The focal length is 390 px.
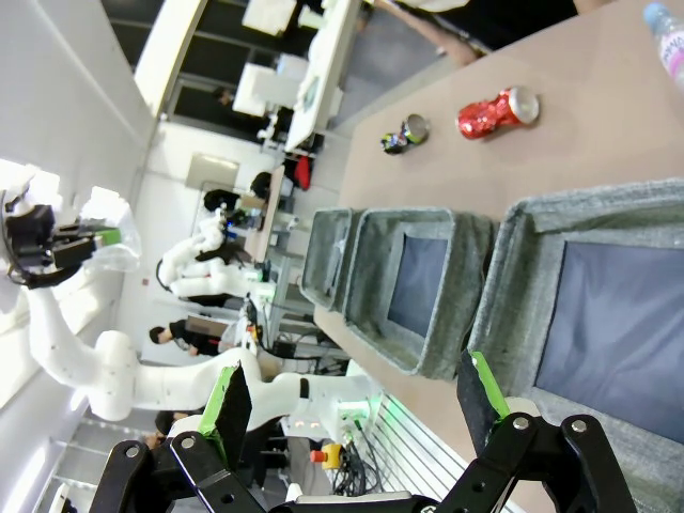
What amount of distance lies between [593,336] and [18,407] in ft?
11.707

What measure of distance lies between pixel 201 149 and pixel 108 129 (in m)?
2.430

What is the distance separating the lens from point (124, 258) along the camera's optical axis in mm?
512

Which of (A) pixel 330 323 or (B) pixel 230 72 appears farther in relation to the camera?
(B) pixel 230 72

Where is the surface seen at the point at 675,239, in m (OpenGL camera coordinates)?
(0.280, 0.022, -0.240)

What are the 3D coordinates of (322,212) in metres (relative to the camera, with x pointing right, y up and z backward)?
(-0.048, 0.143, -1.026)

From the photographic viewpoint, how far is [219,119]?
18.710 ft

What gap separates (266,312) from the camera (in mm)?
2489

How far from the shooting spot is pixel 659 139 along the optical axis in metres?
0.268

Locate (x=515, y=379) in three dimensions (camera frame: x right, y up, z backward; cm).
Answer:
(19.1, -12.4, -38.8)

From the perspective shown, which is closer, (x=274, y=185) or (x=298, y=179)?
(x=274, y=185)

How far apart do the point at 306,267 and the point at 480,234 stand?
2.065 feet

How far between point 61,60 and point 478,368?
119.65 inches

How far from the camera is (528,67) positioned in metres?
0.459

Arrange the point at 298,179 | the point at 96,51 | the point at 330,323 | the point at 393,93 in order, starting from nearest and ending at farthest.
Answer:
1. the point at 330,323
2. the point at 96,51
3. the point at 393,93
4. the point at 298,179

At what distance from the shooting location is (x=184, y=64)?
5.291 m

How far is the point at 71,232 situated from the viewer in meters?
0.466

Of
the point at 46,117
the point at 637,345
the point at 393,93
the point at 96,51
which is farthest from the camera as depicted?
the point at 393,93

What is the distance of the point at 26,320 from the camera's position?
2.360 m

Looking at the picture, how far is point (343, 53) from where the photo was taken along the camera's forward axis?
6.002 ft

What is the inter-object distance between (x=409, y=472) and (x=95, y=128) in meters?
3.677

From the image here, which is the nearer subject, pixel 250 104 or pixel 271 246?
pixel 271 246

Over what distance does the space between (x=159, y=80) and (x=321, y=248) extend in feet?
17.075
